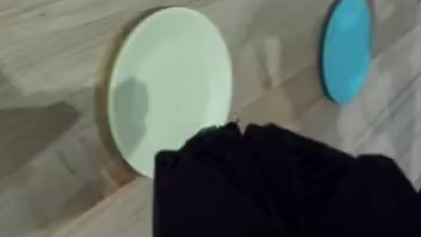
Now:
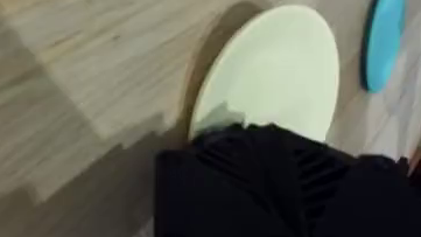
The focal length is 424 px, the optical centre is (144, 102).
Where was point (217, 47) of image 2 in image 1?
[131, 30]
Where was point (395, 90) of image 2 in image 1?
[381, 109]
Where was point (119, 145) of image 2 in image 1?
[47, 91]
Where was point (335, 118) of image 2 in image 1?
[290, 119]
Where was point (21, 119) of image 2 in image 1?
out of view
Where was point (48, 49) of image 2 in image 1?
out of view
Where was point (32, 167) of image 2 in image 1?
out of view
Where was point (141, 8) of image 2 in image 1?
out of view
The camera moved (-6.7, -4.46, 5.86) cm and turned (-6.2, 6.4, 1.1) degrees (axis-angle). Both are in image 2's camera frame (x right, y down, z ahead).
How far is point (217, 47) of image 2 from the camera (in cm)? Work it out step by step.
Same point in image 1: (131, 30)
Lens distortion: small
With the camera's turn undone = (131, 30) rotated by (6.2, -6.4, -1.1) degrees = (80, -19)
Parallax in x = 80 - 217 = -137 px
Pixels from centre = 80 - 144 = -64 px
Depth = (focal length * move right - pixels from centre * move ahead) / parallax = (424 * (-6.7) - (-64) * 5.86) / (-137) = (-2840.8 - (-375.04)) / (-137) = -2465.76 / (-137) = 18.0 cm
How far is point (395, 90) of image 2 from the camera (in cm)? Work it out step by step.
Same point in image 1: (381, 109)
Lens distortion: small
With the camera's turn undone = (381, 109) rotated by (6.2, -6.4, -1.1) degrees = (323, 60)
Parallax in x = 323 - 395 = -72 px
Pixels from centre = 323 - 144 = 179 px
Depth = (focal length * move right - pixels from centre * move ahead) / parallax = (424 * (-6.7) - 179 * 5.86) / (-72) = (-2840.8 - 1048.94) / (-72) = -3889.74 / (-72) = 54.0 cm
